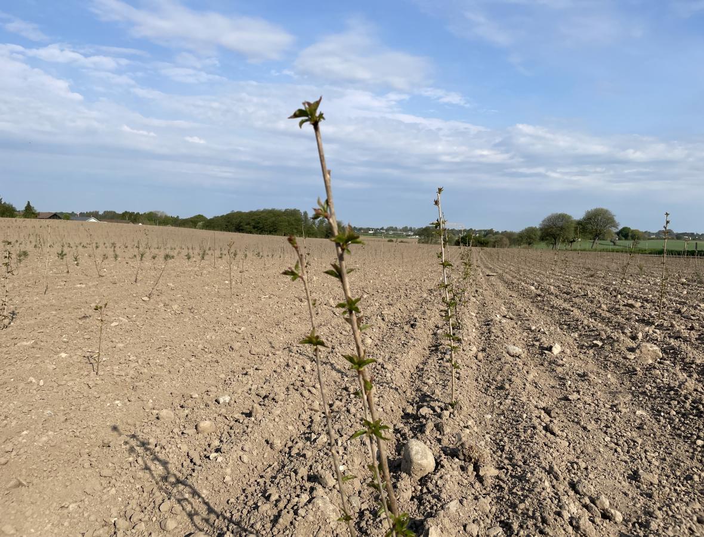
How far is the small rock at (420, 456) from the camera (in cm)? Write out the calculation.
Edge pixels: (416, 439), (416, 478)
Actual size ≈ 25.6 cm
Apparent size = 478 − 439 = 39 px
Focal length ≈ 460 px
Depth = focal length × actual size / apparent size = 460 × 25.6 / 39 = 301.9 cm
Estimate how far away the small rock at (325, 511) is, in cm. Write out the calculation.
Edge pixels: (313, 498), (337, 520)
Actual size ≈ 18.9 cm
Apparent size = √((337 − 313)² + (520 − 498)²) = 33 px
Depth = focal length × actual size / apparent size = 460 × 18.9 / 33 = 263.5 cm
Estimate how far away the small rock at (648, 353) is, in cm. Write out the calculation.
Edge pixels: (635, 353), (662, 353)
Actual size ≈ 31.2 cm
Apparent size = 662 − 635 = 27 px
Depth = focal length × actual size / apparent size = 460 × 31.2 / 27 = 531.6 cm
